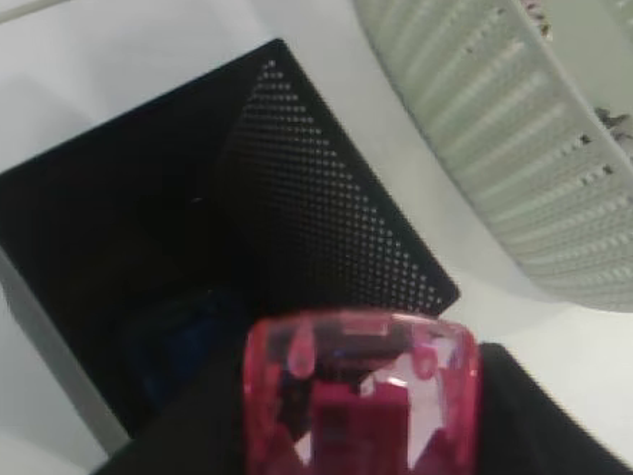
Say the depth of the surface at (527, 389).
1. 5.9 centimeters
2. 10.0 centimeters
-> 2. 10.0 centimeters
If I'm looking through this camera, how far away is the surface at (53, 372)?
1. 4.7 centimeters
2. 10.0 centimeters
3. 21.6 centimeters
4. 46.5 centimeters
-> 3. 21.6 centimeters
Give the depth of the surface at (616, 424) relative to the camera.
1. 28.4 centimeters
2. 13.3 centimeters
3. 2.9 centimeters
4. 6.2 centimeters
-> 1. 28.4 centimeters
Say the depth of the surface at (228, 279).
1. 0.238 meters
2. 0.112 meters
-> 1. 0.238 meters
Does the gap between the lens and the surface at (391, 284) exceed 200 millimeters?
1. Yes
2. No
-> 2. No
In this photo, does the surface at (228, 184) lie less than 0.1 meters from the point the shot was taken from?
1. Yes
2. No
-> 2. No
